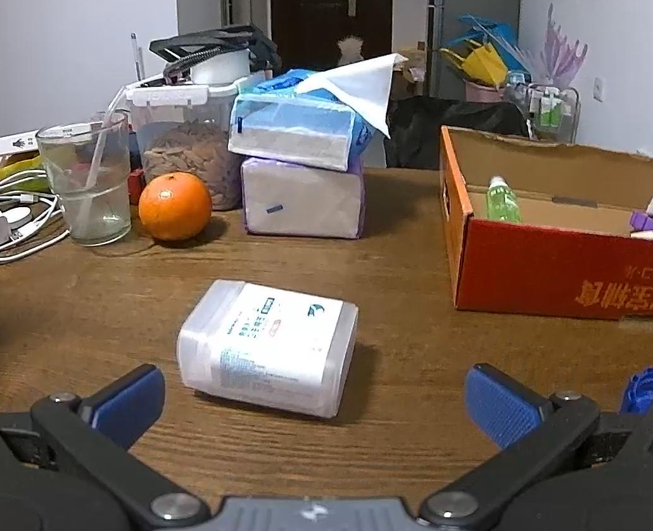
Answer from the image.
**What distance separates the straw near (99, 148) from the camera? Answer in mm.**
About 364 millimeters from the camera.

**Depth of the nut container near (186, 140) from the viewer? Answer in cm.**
Somewhere near 41.8 centimeters.

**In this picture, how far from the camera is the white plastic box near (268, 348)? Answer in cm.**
22.4 centimeters.

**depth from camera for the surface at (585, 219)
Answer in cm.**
Depth: 45.3 centimeters.

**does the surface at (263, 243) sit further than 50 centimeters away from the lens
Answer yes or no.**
no

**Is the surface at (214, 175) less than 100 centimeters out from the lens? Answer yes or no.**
yes

